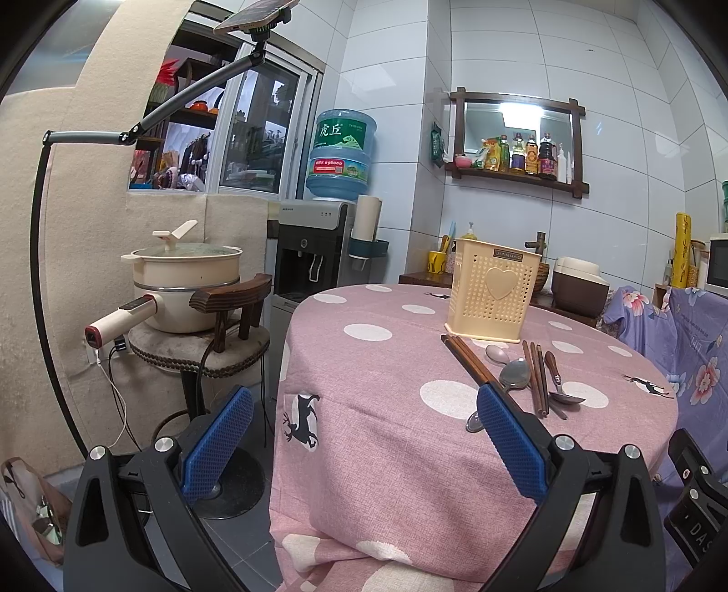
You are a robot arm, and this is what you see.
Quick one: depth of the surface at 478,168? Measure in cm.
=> Estimated at 118.3 centimetres.
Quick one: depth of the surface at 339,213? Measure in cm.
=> Estimated at 94.1 centimetres.
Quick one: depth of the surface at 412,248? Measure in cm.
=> Estimated at 116.8 centimetres.
